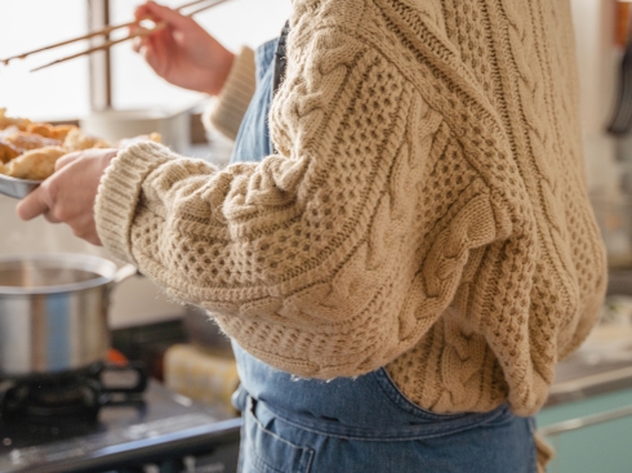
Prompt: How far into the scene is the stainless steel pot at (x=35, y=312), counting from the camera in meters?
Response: 1.58 metres

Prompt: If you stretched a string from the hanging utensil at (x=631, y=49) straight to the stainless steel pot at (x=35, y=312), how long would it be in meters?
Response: 1.12 metres

